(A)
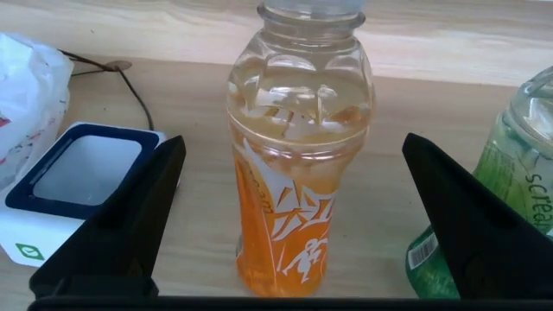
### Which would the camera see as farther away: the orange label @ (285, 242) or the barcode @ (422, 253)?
Farther: the barcode

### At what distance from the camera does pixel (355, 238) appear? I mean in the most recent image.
Roughly 10.9 in from the viewpoint.

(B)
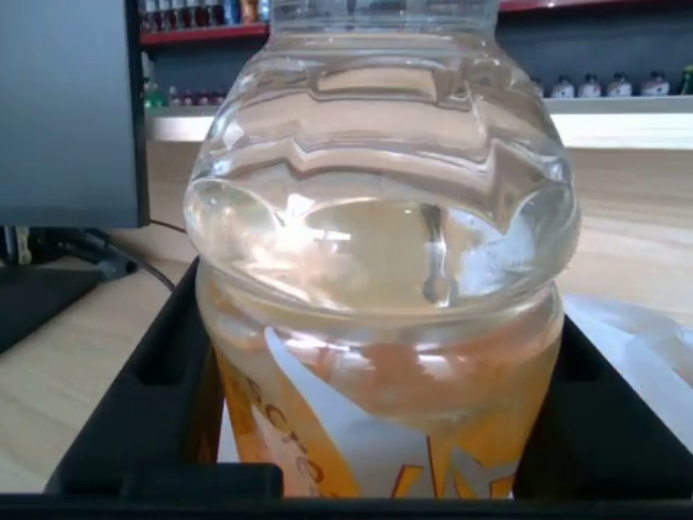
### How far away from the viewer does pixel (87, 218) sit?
Depth: 14.2 in.

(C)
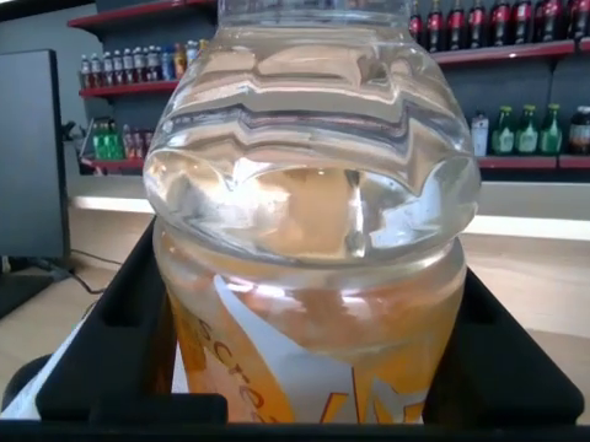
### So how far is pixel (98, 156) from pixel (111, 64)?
Estimated: 21.5 in.

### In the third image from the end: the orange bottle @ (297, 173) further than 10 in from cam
no

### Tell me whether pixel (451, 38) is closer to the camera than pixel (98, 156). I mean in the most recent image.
yes

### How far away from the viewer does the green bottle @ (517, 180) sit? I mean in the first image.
5.2 in or so.

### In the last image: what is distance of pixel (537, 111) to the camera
Close to 70.4 in.

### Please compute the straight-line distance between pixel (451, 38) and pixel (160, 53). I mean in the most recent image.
Straight line: 54.9 in.

